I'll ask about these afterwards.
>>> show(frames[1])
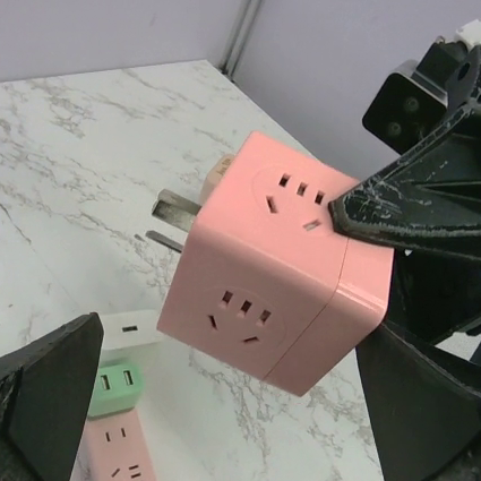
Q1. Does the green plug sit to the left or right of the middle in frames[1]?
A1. left

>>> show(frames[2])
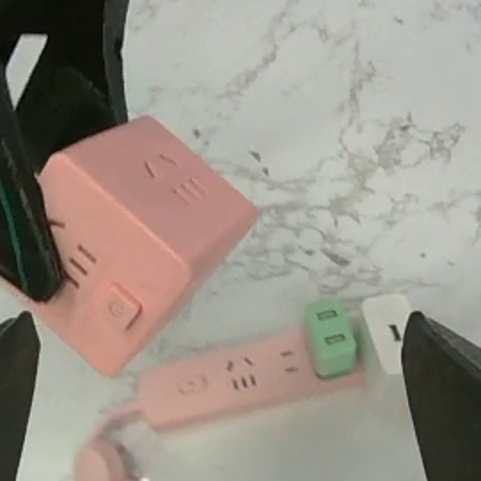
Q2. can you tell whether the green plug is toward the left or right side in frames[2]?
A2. right

